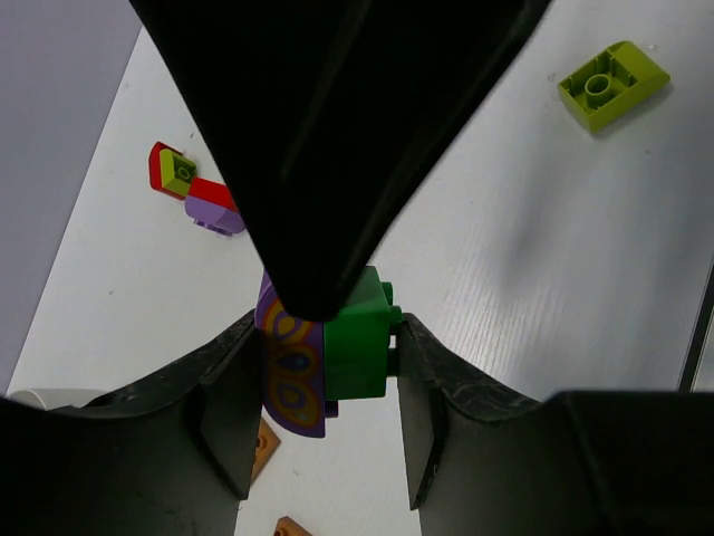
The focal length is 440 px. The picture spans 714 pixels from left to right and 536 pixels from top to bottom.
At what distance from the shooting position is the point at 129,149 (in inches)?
22.30

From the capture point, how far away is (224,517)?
9.6cm

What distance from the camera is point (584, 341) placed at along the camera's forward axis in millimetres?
246

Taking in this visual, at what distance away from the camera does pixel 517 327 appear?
266 millimetres

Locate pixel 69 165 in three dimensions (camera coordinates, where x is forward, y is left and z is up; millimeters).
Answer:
(601, 387, 147)

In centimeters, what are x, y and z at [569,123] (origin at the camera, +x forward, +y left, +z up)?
(27.5, -14.0, 9.4)

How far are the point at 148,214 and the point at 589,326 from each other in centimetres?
46.3

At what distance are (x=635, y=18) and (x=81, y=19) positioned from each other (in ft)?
2.091

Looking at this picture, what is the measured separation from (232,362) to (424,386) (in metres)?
0.043

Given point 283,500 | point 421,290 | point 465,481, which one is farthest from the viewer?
point 283,500

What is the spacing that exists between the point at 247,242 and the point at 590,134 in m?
0.288

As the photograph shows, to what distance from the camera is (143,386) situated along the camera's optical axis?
0.272ft

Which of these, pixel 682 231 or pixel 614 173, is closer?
pixel 682 231

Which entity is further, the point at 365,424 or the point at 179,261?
the point at 179,261

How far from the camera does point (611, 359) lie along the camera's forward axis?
9.31 inches

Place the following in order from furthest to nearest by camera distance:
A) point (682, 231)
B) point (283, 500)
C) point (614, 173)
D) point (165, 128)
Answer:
point (165, 128)
point (283, 500)
point (614, 173)
point (682, 231)

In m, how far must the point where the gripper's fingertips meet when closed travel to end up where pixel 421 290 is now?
0.166

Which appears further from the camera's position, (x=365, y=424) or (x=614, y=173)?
(x=365, y=424)

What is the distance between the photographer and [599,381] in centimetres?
23.7

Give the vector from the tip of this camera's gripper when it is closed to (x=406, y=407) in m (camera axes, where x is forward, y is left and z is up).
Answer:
(-0.032, -0.021, -0.019)

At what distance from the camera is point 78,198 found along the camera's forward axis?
0.611 m

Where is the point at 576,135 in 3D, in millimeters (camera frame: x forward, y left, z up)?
(271, -142, 85)

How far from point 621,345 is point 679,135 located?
122mm

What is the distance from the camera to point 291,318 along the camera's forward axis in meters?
0.123

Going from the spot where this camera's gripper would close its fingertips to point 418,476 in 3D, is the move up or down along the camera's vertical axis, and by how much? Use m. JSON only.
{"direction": "down", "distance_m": 0.029}

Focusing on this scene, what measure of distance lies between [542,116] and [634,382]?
6.76 inches

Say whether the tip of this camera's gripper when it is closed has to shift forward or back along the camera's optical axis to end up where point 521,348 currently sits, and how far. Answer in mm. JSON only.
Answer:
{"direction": "forward", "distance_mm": 113}
